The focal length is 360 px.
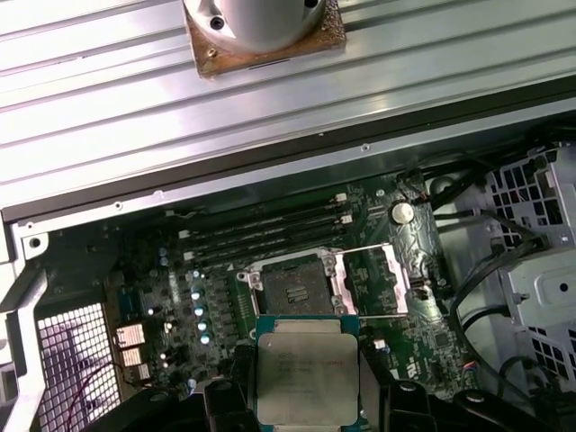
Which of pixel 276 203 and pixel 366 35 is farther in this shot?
pixel 366 35

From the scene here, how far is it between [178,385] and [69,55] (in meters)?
0.353

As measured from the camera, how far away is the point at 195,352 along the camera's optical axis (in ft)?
1.089

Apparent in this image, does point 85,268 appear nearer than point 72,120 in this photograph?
Yes

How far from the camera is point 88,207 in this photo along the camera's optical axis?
0.193 meters

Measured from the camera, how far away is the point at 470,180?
0.345 meters

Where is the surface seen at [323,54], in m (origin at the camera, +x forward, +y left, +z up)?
(0.371, -0.039, 0.172)

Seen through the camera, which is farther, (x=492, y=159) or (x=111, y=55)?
(x=111, y=55)

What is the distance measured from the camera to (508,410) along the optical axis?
9.5 cm

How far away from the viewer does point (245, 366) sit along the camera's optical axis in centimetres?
13.2

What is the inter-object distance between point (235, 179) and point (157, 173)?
1.67 inches

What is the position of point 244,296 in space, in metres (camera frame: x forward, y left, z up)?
(0.334, 0.039, -0.072)

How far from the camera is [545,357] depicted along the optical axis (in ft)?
1.047

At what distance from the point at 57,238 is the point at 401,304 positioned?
9.82 inches

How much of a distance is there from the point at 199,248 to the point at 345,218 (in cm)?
13.8

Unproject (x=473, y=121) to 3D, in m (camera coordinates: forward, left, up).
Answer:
(0.191, -0.101, 0.053)

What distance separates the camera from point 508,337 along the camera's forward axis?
0.342 meters

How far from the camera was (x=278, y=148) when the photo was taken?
0.634 ft

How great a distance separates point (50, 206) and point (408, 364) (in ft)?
1.019

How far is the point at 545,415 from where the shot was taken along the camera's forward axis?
266 millimetres

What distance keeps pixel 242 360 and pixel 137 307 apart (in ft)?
0.761

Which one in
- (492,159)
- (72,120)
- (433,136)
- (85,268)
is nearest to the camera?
(433,136)

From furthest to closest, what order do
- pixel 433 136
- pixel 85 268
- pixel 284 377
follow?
pixel 85 268, pixel 433 136, pixel 284 377
